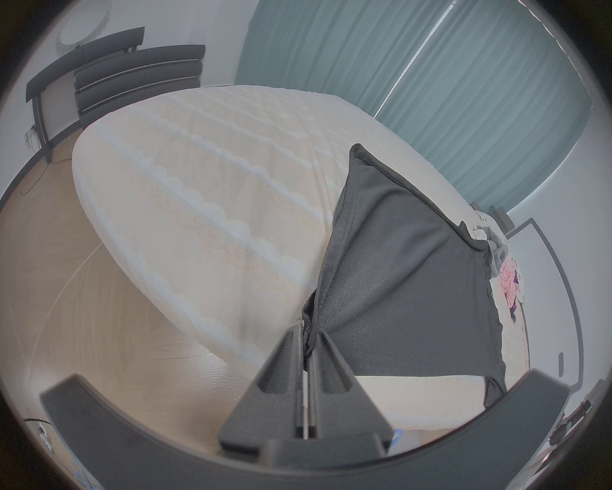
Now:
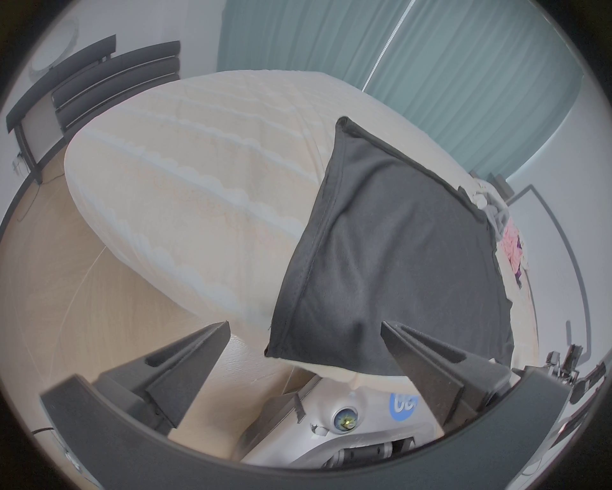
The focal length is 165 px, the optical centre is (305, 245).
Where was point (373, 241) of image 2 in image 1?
[370, 285]
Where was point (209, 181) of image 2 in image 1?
[213, 210]
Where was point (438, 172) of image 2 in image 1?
[441, 206]
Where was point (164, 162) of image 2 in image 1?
[170, 181]
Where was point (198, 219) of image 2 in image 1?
[199, 250]
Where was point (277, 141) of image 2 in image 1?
[286, 170]
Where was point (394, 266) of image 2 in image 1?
[388, 311]
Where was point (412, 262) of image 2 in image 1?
[406, 307]
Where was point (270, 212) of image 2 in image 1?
[271, 250]
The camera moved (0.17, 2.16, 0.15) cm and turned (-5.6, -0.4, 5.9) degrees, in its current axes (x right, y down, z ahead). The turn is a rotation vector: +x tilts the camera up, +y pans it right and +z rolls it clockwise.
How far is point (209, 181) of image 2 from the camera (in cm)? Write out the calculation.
Same point in image 1: (213, 210)
Lens distortion: too large to triangulate
Depth ≈ 13.3 cm
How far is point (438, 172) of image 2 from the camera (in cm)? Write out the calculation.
Same point in image 1: (441, 206)
Lens distortion: too large to triangulate
Depth ≈ 41.9 cm
